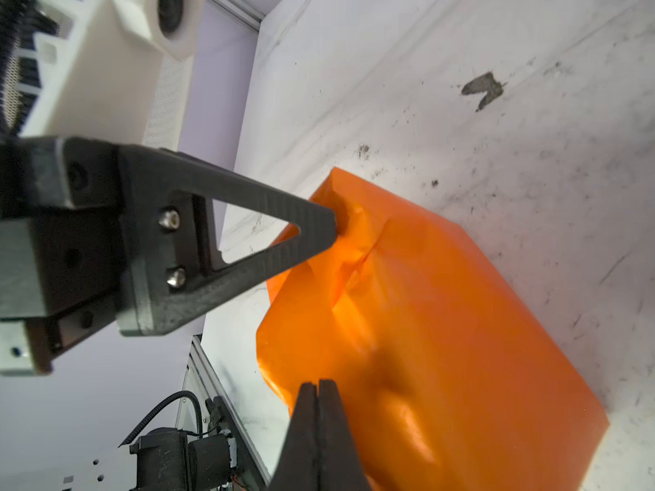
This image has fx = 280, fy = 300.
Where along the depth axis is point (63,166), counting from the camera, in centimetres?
7.3 cm
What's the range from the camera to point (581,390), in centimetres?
14.5 cm
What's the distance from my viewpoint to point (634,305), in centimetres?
14.8 cm
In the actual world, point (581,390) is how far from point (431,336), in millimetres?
99 mm
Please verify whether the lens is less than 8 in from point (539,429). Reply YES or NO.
YES
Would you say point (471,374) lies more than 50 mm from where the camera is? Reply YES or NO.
YES
